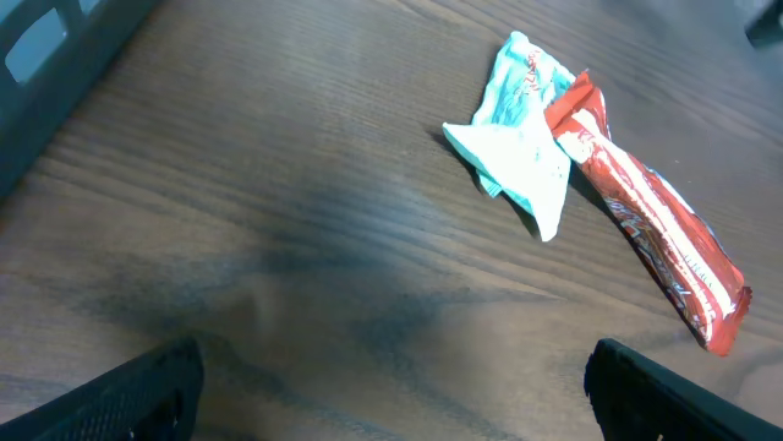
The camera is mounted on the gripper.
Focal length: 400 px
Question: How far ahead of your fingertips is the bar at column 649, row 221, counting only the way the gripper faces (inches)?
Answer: 5 inches

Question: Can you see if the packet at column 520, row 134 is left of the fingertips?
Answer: no

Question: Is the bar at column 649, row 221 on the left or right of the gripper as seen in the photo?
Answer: right

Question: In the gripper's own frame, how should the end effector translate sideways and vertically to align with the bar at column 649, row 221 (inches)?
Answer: 6 inches to the right, 1 inch down

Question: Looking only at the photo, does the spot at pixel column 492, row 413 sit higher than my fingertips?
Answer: no

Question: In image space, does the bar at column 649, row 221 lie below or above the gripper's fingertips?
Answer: above

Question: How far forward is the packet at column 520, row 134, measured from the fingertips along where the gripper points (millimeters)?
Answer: 145 millimeters

